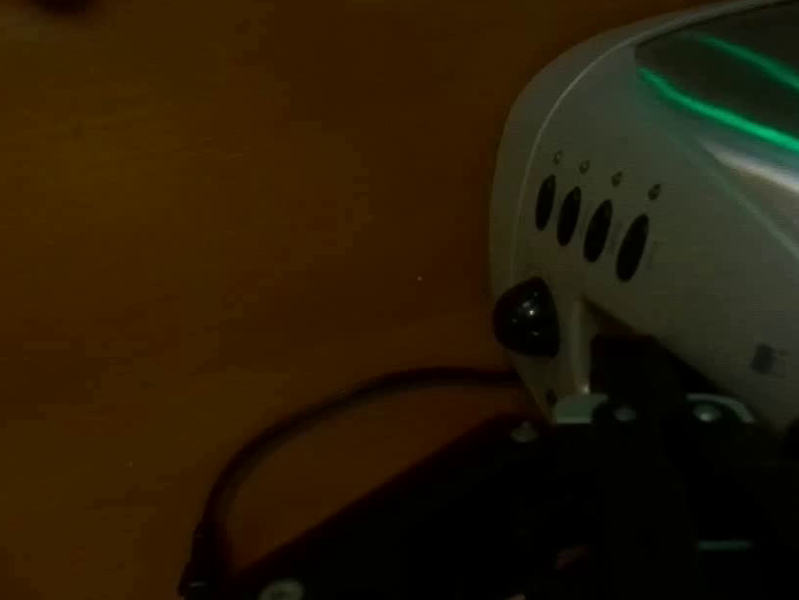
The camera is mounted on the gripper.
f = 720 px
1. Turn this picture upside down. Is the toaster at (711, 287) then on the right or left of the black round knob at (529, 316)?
Left.
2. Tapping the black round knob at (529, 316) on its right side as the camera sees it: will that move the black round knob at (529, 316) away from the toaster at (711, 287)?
Yes.
